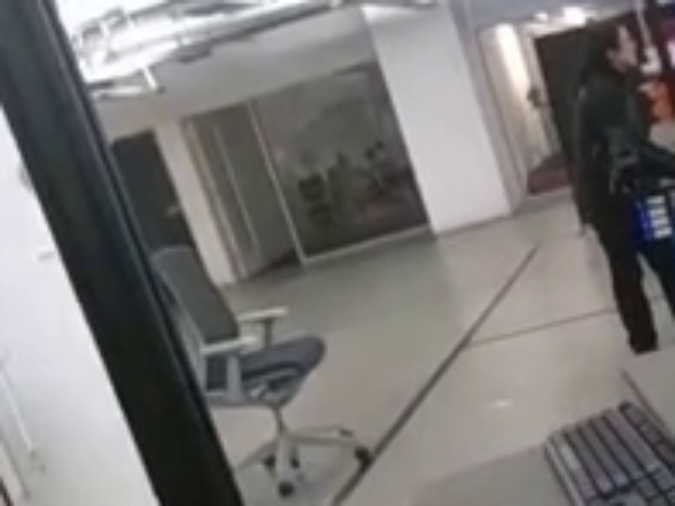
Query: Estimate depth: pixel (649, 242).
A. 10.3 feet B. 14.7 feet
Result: B
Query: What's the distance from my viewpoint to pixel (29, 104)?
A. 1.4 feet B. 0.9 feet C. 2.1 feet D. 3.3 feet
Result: C
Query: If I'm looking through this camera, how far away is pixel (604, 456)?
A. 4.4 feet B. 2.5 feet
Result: A
